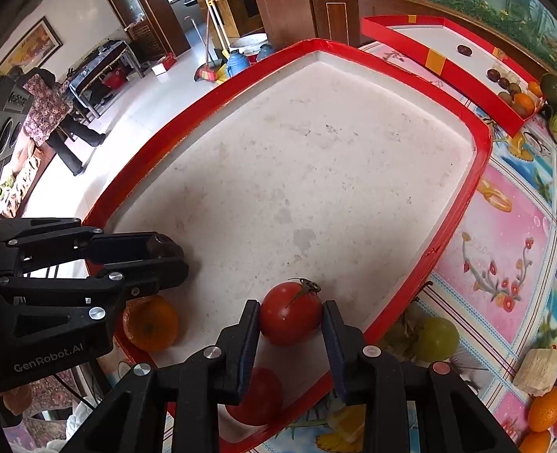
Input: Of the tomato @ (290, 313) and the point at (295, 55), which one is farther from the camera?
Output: the point at (295, 55)
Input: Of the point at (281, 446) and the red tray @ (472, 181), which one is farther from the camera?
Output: the red tray @ (472, 181)
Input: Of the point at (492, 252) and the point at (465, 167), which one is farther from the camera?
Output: the point at (465, 167)
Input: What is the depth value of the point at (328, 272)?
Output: 13.3 cm
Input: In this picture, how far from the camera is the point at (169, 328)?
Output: 11.9 cm
